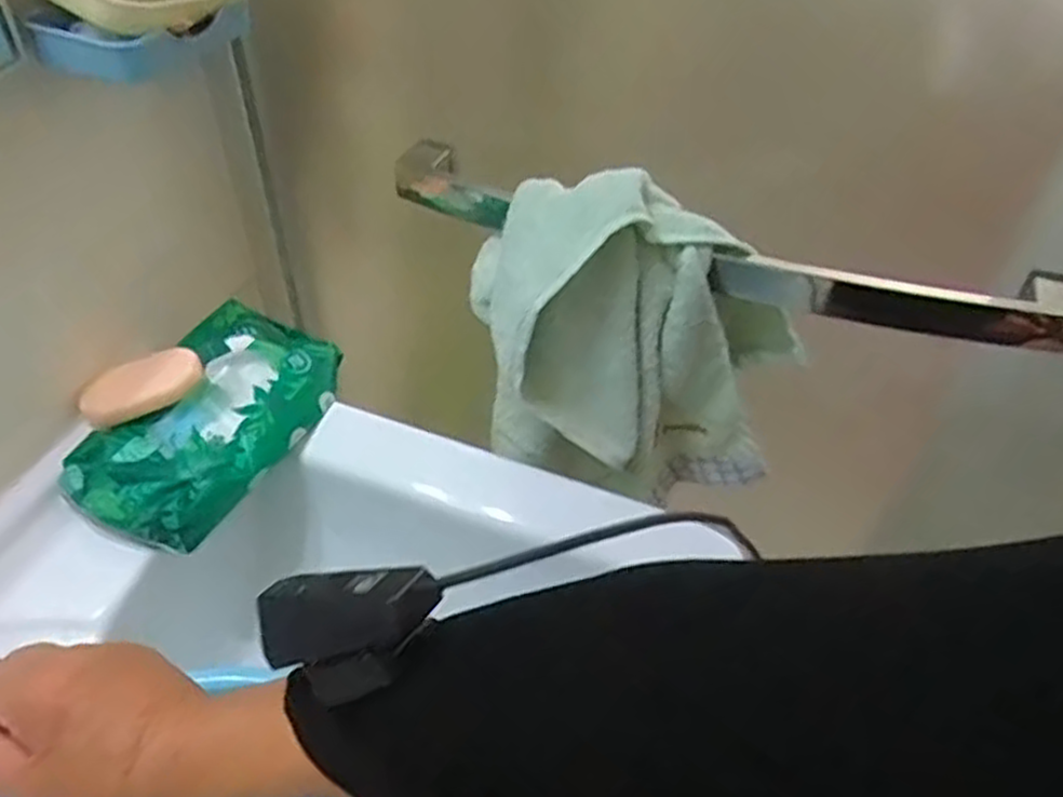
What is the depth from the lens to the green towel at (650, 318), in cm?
60.5
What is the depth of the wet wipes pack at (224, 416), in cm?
63.3
